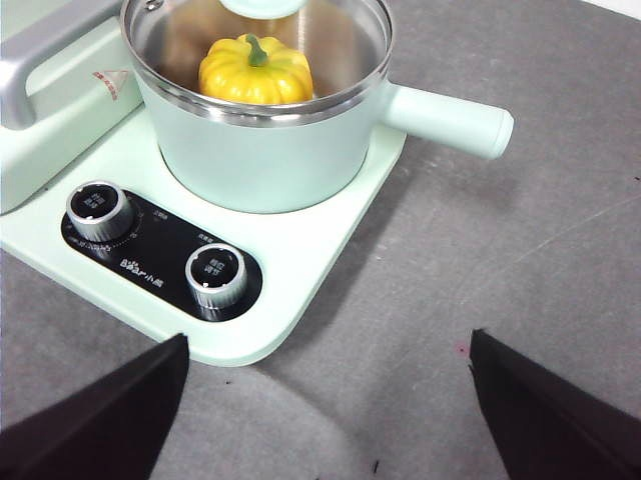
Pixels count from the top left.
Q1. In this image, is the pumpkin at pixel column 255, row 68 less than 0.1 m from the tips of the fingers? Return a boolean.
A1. false

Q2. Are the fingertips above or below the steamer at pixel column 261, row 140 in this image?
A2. below

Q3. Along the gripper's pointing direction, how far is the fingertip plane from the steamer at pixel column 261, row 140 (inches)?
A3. 5.6 in

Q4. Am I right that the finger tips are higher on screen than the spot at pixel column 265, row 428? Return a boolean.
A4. true

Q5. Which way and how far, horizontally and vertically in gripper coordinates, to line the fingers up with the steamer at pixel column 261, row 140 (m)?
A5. left 0.037 m and up 0.033 m

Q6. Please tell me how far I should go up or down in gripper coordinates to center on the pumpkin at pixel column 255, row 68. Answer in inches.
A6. up 2.7 in

